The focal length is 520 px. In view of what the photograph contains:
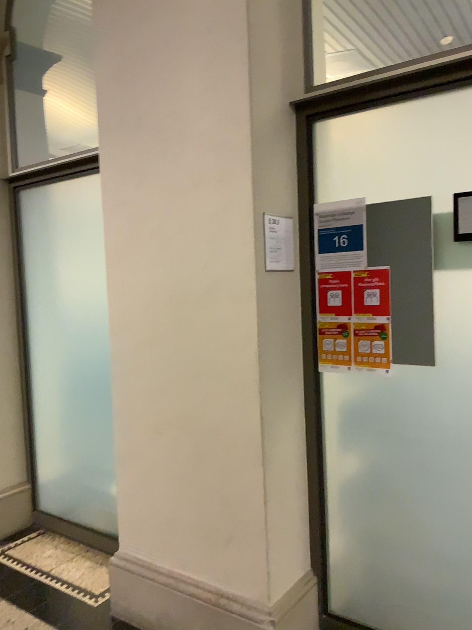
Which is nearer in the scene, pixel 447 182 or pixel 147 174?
pixel 447 182

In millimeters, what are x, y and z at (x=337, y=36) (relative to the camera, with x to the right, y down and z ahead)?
(449, -1193, 2307)

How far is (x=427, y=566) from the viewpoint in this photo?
1931 mm

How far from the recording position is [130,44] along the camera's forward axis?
219cm

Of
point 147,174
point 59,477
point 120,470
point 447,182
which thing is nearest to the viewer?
point 447,182

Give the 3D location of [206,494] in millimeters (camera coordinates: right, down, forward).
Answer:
(-114, 748, 2102)

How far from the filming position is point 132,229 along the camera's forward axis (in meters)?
2.24

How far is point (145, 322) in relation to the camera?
7.32 feet

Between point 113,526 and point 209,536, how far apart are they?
1028 millimetres

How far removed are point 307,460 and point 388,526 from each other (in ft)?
1.28

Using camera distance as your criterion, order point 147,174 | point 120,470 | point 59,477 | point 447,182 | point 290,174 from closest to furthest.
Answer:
1. point 447,182
2. point 290,174
3. point 147,174
4. point 120,470
5. point 59,477

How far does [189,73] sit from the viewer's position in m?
2.02

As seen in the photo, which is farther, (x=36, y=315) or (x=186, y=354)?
(x=36, y=315)

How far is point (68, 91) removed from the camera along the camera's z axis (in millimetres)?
3445

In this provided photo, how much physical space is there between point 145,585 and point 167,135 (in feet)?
6.31

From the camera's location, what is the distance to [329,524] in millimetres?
2168

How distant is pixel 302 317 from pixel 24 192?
2.09 m

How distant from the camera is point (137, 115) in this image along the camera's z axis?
2.19m

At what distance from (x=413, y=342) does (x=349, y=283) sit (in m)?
0.33

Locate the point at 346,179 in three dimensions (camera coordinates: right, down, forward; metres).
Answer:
(0.44, -0.50, 2.05)

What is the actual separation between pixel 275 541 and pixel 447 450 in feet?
2.35

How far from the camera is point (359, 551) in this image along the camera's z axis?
6.87 ft
